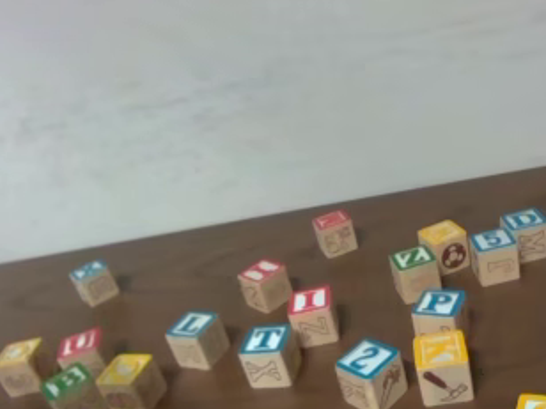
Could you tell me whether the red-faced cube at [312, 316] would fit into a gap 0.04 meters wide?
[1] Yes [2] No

[1] Yes

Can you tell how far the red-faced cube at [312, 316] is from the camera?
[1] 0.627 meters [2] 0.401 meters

[2] 0.401 meters

